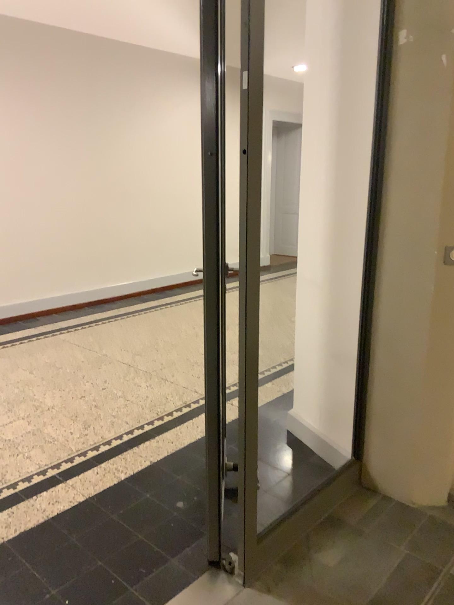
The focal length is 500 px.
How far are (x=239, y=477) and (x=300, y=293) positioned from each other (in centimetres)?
115

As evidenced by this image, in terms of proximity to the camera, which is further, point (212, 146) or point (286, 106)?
point (286, 106)

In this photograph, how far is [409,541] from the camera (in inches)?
82.6

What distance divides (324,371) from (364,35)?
1.60 meters

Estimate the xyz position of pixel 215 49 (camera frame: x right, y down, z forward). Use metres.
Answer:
(-0.03, -0.76, 1.55)

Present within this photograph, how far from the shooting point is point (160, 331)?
16.0ft

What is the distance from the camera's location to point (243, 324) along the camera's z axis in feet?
5.72

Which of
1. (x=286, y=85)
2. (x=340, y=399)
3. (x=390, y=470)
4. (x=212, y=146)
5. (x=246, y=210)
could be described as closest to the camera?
(x=212, y=146)

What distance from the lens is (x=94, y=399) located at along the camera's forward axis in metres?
3.41

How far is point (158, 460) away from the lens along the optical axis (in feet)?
8.79

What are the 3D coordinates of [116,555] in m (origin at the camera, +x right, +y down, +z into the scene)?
(-0.44, 1.04, 2.01)

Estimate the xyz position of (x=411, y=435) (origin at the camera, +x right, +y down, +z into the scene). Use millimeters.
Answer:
(849, 637, 2301)

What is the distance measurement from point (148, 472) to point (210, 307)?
1.25 m

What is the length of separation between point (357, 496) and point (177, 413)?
4.14 ft

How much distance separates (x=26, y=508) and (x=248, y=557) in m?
1.05

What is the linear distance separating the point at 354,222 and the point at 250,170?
2.63ft

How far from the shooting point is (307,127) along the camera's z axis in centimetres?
260

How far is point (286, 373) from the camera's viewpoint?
1873 millimetres

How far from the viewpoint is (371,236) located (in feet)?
7.43

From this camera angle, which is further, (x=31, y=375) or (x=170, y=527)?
(x=31, y=375)

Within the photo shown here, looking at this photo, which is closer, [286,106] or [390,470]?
[390,470]

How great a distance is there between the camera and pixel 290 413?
115 inches

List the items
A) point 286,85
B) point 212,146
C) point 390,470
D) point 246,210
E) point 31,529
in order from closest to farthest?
point 212,146 < point 246,210 < point 31,529 < point 390,470 < point 286,85
